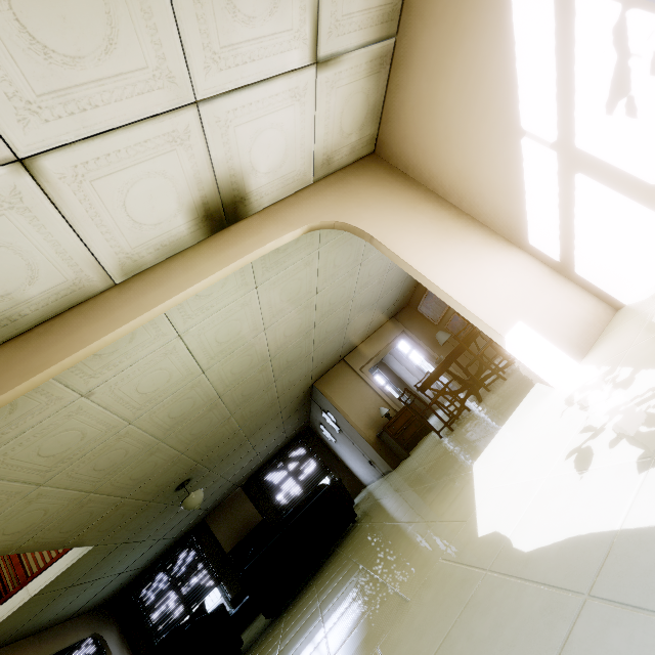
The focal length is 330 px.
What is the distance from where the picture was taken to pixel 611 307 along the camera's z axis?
8.86 ft

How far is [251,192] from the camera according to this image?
2.81m

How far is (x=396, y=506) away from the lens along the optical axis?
12.7 ft

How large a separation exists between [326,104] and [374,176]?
0.87m

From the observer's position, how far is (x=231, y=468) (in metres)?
8.48

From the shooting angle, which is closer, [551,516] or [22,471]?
[551,516]

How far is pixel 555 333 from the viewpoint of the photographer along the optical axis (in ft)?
8.31

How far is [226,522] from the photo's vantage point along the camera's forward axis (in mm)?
10055

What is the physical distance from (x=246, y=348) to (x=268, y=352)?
0.67 m

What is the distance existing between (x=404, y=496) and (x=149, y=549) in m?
7.74

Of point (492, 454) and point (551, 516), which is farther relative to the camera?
point (492, 454)

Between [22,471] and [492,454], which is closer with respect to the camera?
[492,454]

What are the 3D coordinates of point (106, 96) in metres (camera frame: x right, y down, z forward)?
(-1.15, -1.21, 1.71)

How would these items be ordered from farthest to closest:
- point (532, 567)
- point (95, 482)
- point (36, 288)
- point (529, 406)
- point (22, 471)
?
point (95, 482), point (22, 471), point (529, 406), point (36, 288), point (532, 567)

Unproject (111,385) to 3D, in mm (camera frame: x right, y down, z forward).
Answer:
(-2153, 575, 3258)

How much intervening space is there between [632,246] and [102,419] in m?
5.02

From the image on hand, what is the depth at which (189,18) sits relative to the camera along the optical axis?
1.74 metres

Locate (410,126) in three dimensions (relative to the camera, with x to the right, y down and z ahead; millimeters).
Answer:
(795, -1918, 3123)

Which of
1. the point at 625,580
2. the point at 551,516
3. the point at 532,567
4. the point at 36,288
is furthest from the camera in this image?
the point at 36,288

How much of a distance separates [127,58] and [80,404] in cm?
291

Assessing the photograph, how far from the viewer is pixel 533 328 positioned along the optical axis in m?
2.54

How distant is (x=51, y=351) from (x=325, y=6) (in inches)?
116

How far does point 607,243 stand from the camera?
2475 millimetres
